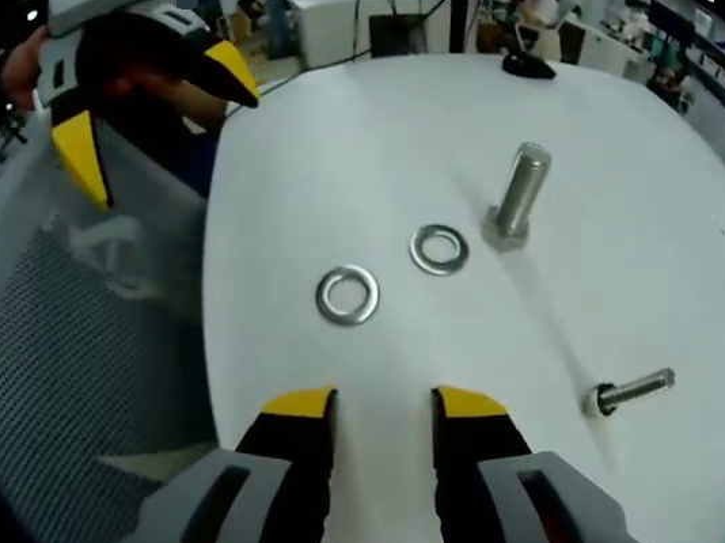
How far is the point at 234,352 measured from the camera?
0.149 meters

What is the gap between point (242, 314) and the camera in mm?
162

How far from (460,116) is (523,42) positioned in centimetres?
195.0

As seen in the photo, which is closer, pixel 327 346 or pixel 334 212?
pixel 327 346

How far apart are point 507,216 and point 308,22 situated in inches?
83.83

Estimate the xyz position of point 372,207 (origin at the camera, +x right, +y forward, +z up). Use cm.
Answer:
(0.7, 19.5, 4.4)

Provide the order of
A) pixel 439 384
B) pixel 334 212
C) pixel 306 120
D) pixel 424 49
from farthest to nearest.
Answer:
pixel 424 49, pixel 306 120, pixel 334 212, pixel 439 384

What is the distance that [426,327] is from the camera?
0.147 meters

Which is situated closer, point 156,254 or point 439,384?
point 439,384

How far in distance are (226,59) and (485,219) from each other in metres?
0.189

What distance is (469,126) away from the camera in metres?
0.243

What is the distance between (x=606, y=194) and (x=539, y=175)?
0.149 m

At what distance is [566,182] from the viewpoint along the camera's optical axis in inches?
7.69

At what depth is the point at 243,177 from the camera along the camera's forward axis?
0.231 metres

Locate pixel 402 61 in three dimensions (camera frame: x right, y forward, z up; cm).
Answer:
(5.9, 35.4, 32.2)

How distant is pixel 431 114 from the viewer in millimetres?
258

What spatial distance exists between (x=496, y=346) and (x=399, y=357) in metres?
0.052

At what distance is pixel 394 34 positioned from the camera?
1541 mm

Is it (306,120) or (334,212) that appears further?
(306,120)

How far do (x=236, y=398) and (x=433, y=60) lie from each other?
19.45 inches

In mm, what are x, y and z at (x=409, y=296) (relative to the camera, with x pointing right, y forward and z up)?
(26, 158, -14)

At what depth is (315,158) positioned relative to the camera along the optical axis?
231 mm

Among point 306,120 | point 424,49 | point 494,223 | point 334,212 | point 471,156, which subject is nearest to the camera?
point 494,223
